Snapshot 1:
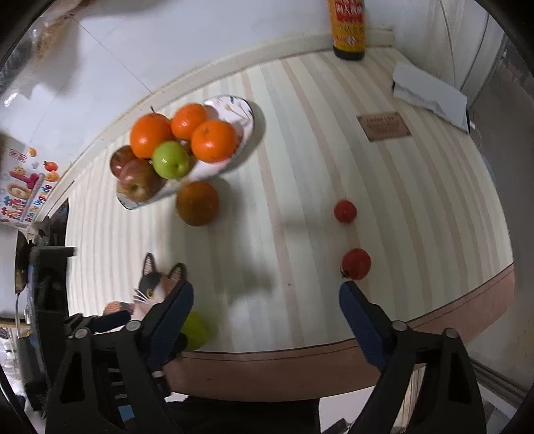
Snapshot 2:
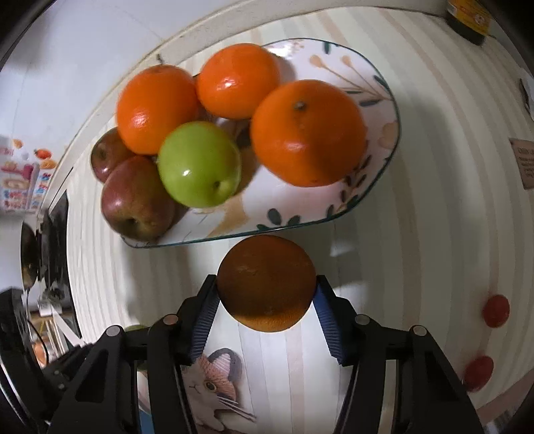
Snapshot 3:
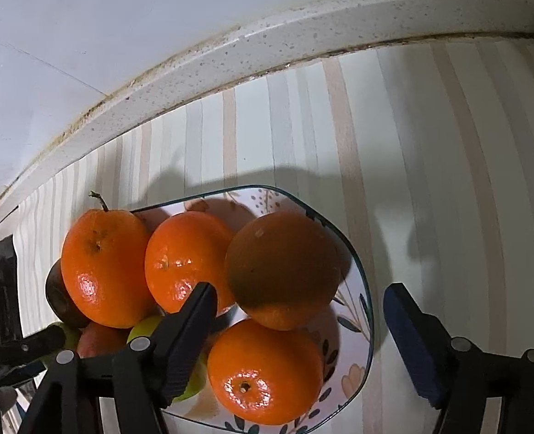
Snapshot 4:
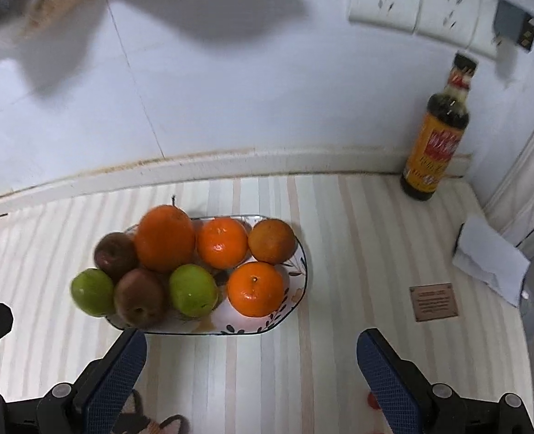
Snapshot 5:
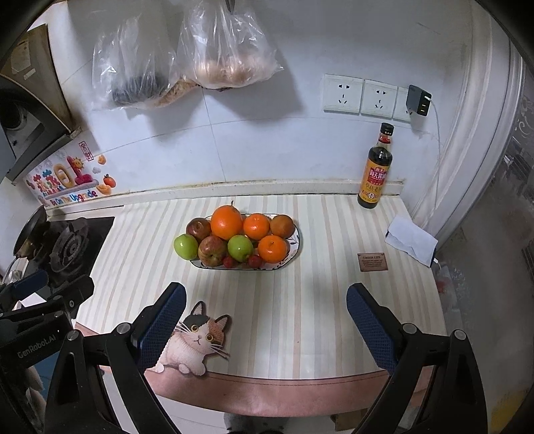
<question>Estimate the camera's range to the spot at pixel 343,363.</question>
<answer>31.0cm</answer>
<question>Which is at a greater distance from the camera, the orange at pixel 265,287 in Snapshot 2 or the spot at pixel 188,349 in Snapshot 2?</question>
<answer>The orange at pixel 265,287 in Snapshot 2</answer>
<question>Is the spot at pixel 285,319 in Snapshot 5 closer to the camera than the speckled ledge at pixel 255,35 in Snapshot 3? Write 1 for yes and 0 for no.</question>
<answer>0</answer>
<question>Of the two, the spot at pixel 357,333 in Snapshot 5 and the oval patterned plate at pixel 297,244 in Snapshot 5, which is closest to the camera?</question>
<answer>The spot at pixel 357,333 in Snapshot 5</answer>
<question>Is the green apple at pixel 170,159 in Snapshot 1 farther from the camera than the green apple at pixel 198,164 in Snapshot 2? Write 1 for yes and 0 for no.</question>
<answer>1</answer>
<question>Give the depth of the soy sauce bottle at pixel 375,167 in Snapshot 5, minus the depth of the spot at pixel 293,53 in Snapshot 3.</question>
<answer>25.2cm</answer>
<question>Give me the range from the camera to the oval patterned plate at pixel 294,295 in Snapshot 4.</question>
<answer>31.6cm</answer>
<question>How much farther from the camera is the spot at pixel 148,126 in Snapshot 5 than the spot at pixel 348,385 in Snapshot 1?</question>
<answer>25.6cm</answer>
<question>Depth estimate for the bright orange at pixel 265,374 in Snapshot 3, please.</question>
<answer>11.7cm</answer>
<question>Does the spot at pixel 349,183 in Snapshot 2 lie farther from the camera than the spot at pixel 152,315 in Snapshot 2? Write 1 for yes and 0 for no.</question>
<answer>0</answer>
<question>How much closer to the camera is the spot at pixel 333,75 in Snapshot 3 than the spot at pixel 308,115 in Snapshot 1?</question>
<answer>8.4cm</answer>
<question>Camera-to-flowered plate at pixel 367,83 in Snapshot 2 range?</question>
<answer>10.2cm</answer>
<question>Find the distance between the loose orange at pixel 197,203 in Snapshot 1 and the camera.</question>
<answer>22.3cm</answer>
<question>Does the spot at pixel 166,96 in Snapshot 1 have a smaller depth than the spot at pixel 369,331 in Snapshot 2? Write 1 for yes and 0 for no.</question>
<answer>0</answer>
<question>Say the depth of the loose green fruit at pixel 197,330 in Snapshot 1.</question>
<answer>20.6cm</answer>
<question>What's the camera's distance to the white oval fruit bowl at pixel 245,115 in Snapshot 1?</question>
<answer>26.8cm</answer>
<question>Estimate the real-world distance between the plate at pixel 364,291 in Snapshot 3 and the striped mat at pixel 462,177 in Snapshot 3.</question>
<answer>9.3cm</answer>
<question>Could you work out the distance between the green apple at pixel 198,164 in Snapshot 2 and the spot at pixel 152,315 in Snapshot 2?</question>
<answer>18.1cm</answer>
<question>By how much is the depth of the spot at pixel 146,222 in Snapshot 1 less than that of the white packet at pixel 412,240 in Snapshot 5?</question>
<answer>13.2cm</answer>
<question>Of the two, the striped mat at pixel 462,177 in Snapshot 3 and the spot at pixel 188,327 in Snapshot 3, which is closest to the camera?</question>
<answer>The spot at pixel 188,327 in Snapshot 3</answer>
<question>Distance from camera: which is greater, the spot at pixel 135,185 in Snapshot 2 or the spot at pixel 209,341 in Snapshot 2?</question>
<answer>The spot at pixel 209,341 in Snapshot 2</answer>
